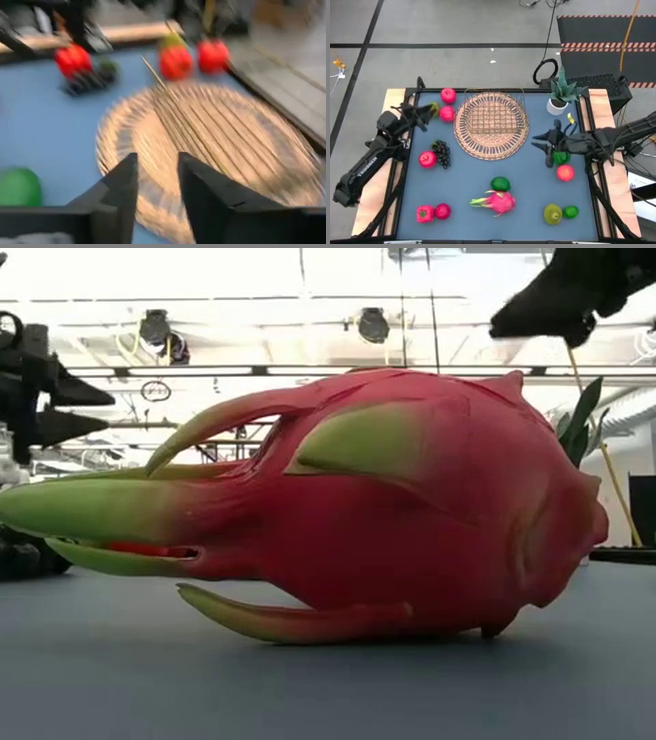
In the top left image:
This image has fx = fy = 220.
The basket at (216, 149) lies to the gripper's right.
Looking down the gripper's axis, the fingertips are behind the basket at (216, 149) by 24.3 centimetres.
